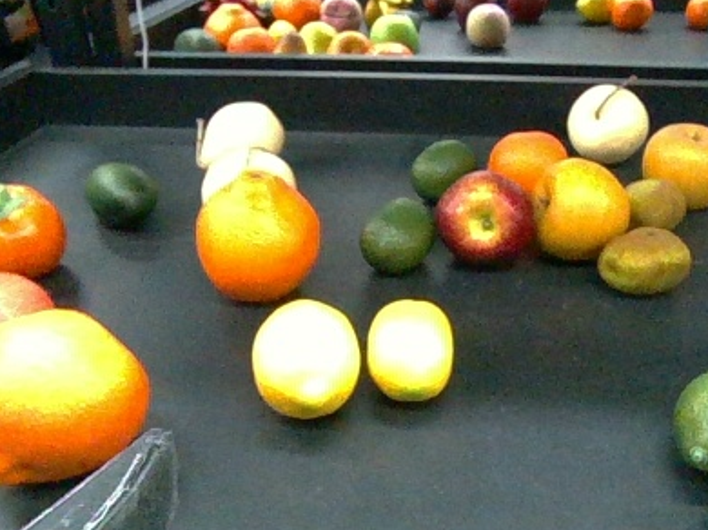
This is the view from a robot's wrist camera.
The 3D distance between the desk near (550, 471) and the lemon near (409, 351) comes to 116 mm.
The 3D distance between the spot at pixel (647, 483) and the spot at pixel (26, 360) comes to 352 mm.
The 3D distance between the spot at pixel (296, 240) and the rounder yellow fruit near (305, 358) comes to 155 mm.
